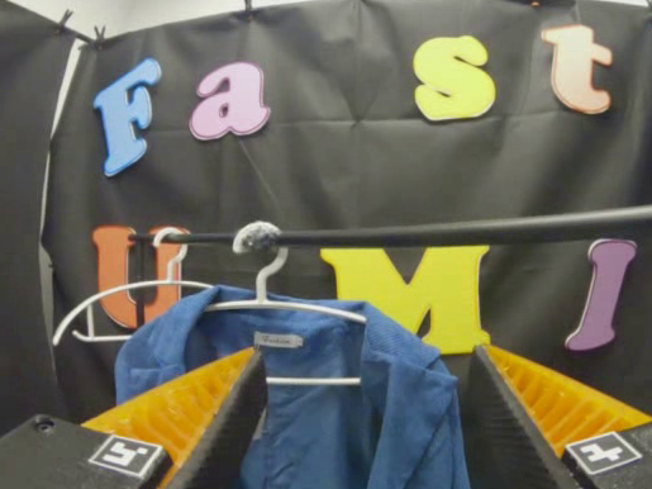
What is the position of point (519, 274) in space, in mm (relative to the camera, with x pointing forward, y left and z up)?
(781, -402, -81)

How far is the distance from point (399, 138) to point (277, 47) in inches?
17.90

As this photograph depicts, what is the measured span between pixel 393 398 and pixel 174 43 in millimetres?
1209

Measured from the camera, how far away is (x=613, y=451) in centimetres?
6.6

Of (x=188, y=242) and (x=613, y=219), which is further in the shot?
(x=188, y=242)

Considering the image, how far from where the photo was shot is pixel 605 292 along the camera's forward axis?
2.408 ft

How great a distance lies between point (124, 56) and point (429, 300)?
121.5 cm

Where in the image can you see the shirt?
[336, 464]

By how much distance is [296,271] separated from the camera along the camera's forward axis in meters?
0.898

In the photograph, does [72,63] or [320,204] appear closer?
[320,204]

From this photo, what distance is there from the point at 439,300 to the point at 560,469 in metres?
0.765

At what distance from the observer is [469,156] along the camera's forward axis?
0.820m

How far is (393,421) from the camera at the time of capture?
0.362 meters

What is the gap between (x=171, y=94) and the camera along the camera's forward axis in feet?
3.281

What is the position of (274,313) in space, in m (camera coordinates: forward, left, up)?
(0.436, 0.057, -0.086)

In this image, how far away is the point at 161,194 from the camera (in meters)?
0.956

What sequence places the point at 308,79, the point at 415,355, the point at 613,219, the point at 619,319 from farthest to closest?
the point at 308,79 > the point at 619,319 > the point at 415,355 > the point at 613,219

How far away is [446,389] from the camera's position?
0.377m
